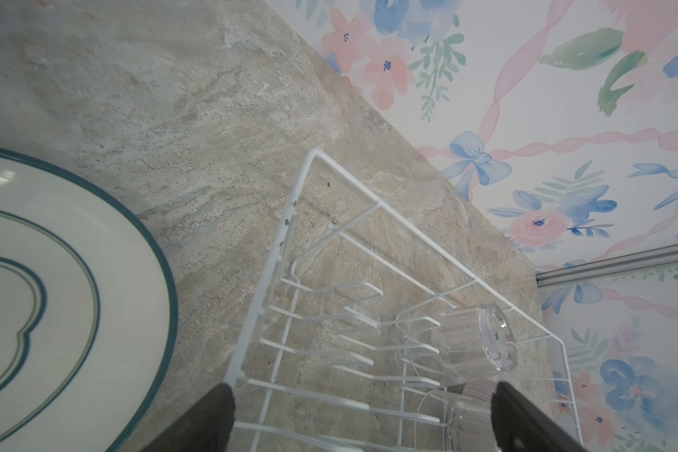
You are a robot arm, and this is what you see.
When the white plate at [82, 291] is the comparison point, does the dish rack at [347, 352] sit closer to the camera or farther from it?
A. closer B. farther
-> B
To get the dish rack at [347, 352] over to the white plate at [82, 291], would it have to go right or left in the image?
A. right B. left
-> B
